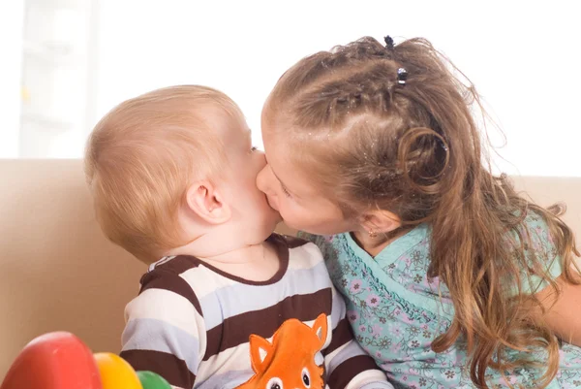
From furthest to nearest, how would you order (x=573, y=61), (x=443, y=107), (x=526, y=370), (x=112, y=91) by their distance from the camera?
(x=112, y=91) > (x=573, y=61) > (x=526, y=370) > (x=443, y=107)

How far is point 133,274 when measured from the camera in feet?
3.57

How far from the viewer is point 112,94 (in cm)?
274

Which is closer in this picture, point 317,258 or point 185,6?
point 317,258

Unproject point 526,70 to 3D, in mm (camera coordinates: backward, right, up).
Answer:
(-2307, 727, 382)

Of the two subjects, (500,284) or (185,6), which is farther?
(185,6)

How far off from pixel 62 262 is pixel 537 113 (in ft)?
5.64

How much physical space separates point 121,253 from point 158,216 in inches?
10.7

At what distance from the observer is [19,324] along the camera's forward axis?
102cm

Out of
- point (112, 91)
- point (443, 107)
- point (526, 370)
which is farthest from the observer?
point (112, 91)

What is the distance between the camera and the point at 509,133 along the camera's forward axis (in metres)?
2.36

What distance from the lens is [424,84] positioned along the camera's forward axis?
77cm

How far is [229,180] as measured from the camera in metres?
0.87

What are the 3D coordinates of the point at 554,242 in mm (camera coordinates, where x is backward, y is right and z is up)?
(-909, 321, -58)

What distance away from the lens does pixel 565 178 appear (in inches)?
47.5

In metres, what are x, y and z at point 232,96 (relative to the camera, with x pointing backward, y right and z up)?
(-2.52, -0.19, 0.33)

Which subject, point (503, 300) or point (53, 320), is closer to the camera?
point (503, 300)

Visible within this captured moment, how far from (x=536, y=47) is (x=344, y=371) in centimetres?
165

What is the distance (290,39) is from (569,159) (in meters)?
0.97

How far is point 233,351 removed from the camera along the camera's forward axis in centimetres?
83

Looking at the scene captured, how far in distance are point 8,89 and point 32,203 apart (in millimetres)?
1764

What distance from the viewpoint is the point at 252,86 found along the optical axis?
8.16 feet

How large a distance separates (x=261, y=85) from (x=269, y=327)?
1.70 meters
